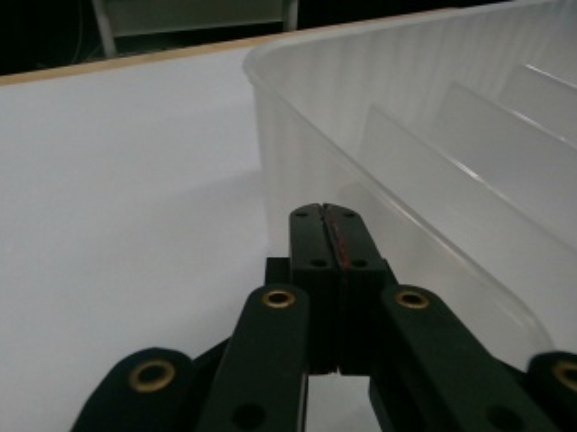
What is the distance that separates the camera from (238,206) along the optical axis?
0.209 meters

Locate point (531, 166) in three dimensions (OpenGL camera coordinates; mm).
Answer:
(106, 22, -172)

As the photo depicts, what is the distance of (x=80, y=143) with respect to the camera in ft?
0.783

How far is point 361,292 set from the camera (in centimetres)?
7.5

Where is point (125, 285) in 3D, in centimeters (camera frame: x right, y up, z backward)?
(-7.1, -3.0, -16.8)

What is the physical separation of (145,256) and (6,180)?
10.1 centimetres

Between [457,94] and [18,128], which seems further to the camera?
[18,128]

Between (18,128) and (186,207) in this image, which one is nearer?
(186,207)

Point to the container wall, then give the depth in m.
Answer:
[406, 162], 0.163 m

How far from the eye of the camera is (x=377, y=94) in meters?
0.175

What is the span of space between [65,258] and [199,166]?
8.9 centimetres

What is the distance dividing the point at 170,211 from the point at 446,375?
17.3cm

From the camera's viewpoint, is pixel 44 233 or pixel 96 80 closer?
pixel 44 233

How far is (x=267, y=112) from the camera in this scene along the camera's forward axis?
0.124m

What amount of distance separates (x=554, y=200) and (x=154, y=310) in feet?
0.578

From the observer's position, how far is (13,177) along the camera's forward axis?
21.2cm

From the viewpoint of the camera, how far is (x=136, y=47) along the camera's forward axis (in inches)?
59.09

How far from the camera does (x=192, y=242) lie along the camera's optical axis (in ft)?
0.619
